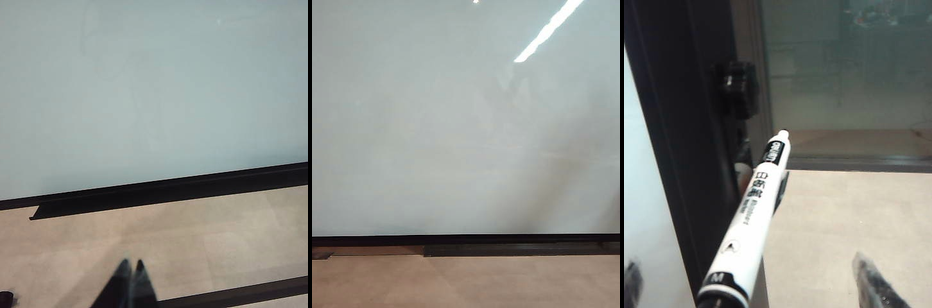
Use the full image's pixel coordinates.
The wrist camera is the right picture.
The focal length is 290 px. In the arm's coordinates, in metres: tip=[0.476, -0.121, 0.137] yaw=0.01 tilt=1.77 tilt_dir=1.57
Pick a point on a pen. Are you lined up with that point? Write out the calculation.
Pen: at (752, 228)
Where the gripper would land if it went straight down: (748, 272)
Offset right in the image ≈ 0.000 m
Offset up in the image ≈ 0.019 m
Image right, in the arm's axes = (cos(yaw), sin(yaw)) = (cos(0.01), sin(0.01)) = (1.000, 0.010)
Image up, in the arm's axes = (-sin(yaw), cos(yaw)) = (-0.010, 1.000)
Move = offset right × image right + offset up × image up = 0.000 × (1.000, 0.010) + 0.019 × (-0.010, 1.000) = (0.000, 0.019) m
New position = tip + move = (0.476, -0.121) + (0.000, 0.019) = (0.476, -0.102) m
Distance to move = √(0.000² + 0.019²) = 0.019 m
Lined up (within 0.02 m)? 0.019 < 0.02, so yes
